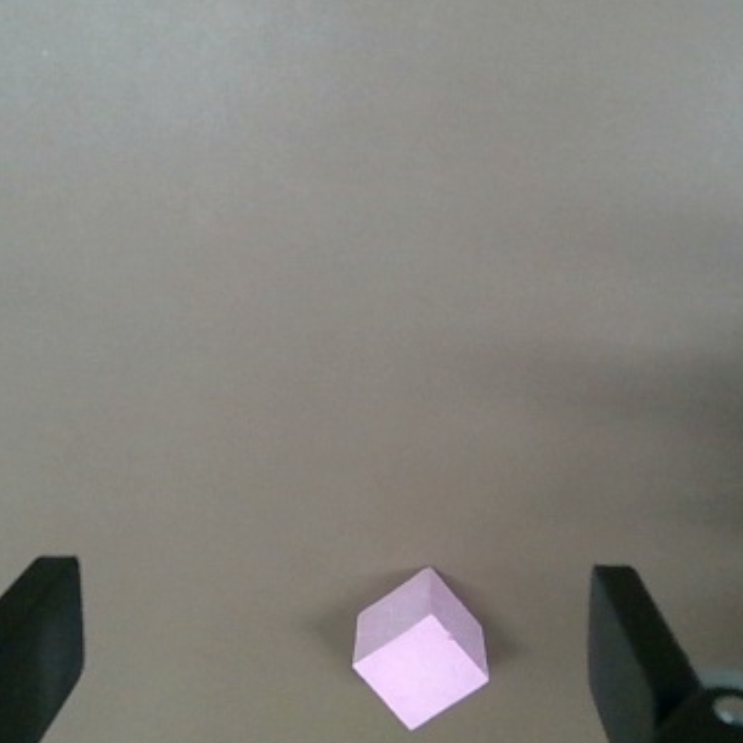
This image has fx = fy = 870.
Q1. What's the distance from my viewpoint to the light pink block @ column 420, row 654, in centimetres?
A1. Roughly 53.9 centimetres.

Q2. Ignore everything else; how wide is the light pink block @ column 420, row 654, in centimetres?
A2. 7.7 centimetres

